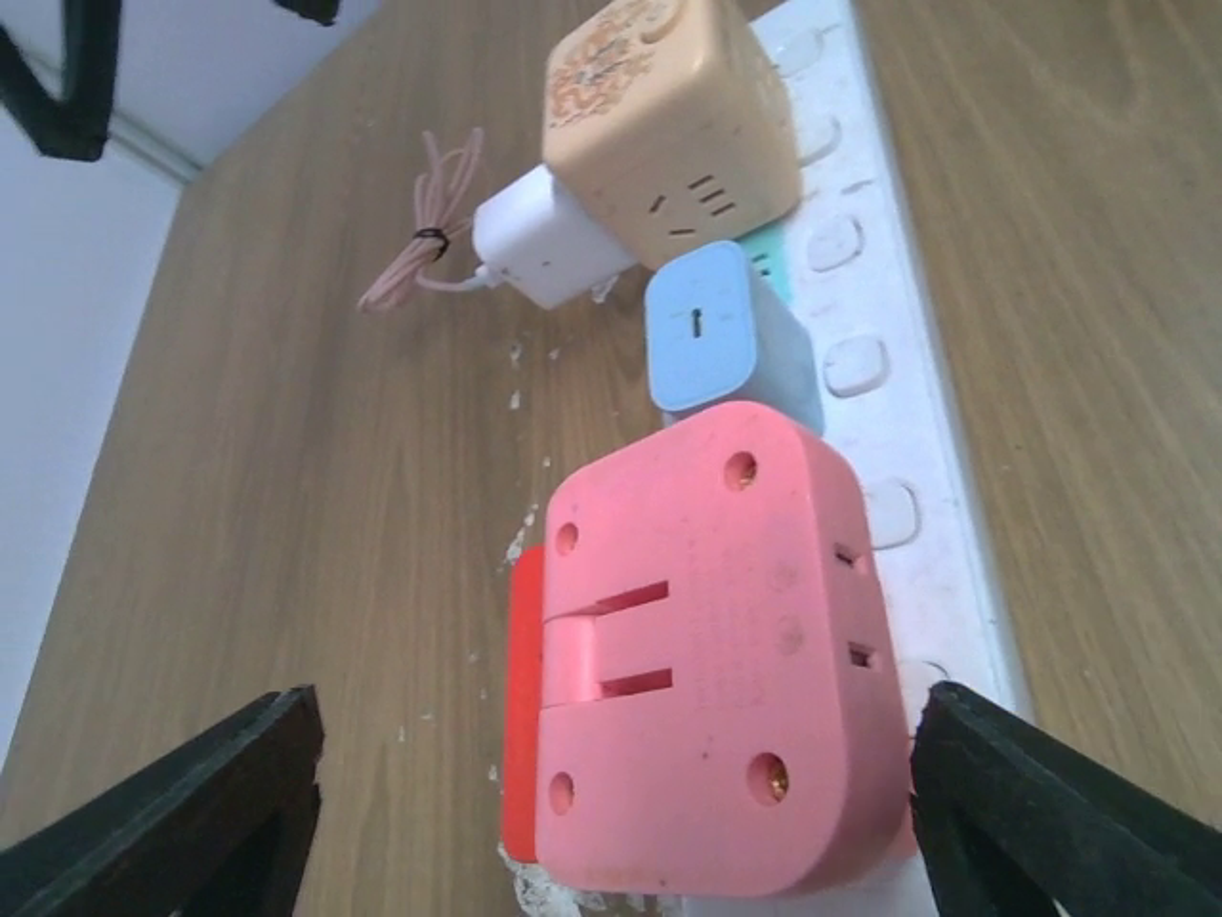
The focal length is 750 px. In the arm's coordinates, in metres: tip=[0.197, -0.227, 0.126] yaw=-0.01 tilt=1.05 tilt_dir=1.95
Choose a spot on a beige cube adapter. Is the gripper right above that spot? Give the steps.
Beige cube adapter: at (659, 115)
Spot straight below the gripper: (646, 741)
Error right in the image ≈ -0.005 m
Error up in the image ≈ 0.156 m
Image right, in the arm's axes = (cos(yaw), sin(yaw)) = (cos(-0.01), sin(-0.01)) = (1.000, -0.010)
Image up, in the arm's axes = (-sin(yaw), cos(yaw)) = (0.010, 1.000)
Move = error right · image right + error up · image up = -0.005 · (1.000, -0.010) + 0.156 · (0.010, 1.000) = (-0.003, 0.156) m
Goal = tip + move = (0.197, -0.227) + (-0.003, 0.156) = (0.194, -0.071) m
Distance to move = √((-0.003)² + 0.156²) = 0.156 m
Lined up (within 0.02 m)? 0.156 ≥ 0.02, so no
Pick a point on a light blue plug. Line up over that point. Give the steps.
Light blue plug: at (716, 344)
Spot straight below the gripper: (646, 741)
Error right in the image ≈ -0.001 m
Error up in the image ≈ 0.089 m
Image right, in the arm's axes = (cos(yaw), sin(yaw)) = (cos(-0.01), sin(-0.01)) = (1.000, -0.010)
Image up, in the arm's axes = (-sin(yaw), cos(yaw)) = (0.010, 1.000)
Move = error right · image right + error up · image up = -0.001 · (1.000, -0.010) + 0.089 · (0.010, 1.000) = (0.000, 0.089) m
Goal = tip + move = (0.197, -0.227) + (0.000, 0.089) = (0.197, -0.138) m
Distance to move = √(0.000² + 0.089²) = 0.089 m
Lined up before the move (within 0.02 m)? 0.089 ≥ 0.02, so no
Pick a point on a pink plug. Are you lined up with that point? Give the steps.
Pink plug: at (707, 652)
Spot straight below the gripper: (646, 741)
Error right in the image ≈ 0.011 m
Error up in the image ≈ 0.010 m
Image right, in the arm's axes = (cos(yaw), sin(yaw)) = (cos(-0.01), sin(-0.01)) = (1.000, -0.010)
Image up, in the arm's axes = (-sin(yaw), cos(yaw)) = (0.010, 1.000)
Move = error right · image right + error up · image up = 0.011 · (1.000, -0.010) + 0.010 · (0.010, 1.000) = (0.011, 0.010) m
Goal = tip + move = (0.197, -0.227) + (0.011, 0.010) = (0.208, -0.217) m
Distance to move = √(0.011² + 0.010²) = 0.015 m
Lined up (within 0.02 m)? 0.015 < 0.02, so yes
